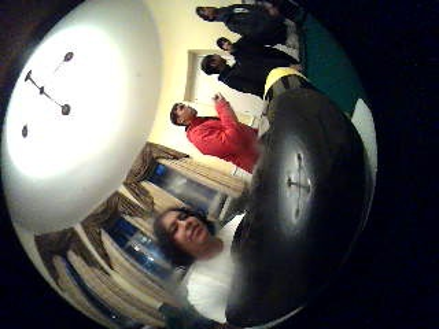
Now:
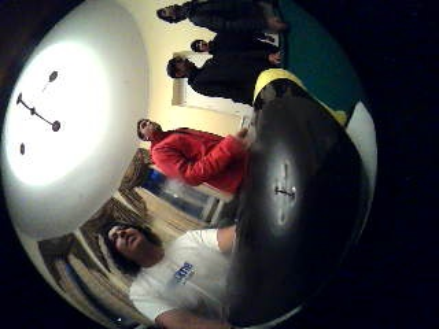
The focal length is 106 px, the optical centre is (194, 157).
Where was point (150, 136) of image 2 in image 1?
[185, 120]
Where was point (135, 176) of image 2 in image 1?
[143, 169]
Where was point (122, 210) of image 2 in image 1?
[128, 204]
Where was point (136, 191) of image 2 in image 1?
[143, 185]
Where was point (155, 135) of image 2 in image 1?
[191, 121]
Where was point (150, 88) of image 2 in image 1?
[162, 83]
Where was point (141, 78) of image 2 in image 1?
[154, 73]
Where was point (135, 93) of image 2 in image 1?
[147, 87]
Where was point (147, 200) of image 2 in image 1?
[154, 195]
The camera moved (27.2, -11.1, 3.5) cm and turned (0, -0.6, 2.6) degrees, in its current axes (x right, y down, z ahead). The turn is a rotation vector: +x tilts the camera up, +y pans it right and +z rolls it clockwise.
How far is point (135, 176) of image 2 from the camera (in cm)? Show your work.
Same point in image 1: (143, 169)
Lens distortion: too large to triangulate
Depth: about 264.9 cm
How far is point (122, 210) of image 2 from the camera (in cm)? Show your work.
Same point in image 1: (128, 204)
Lens distortion: too large to triangulate
Depth: about 228.9 cm
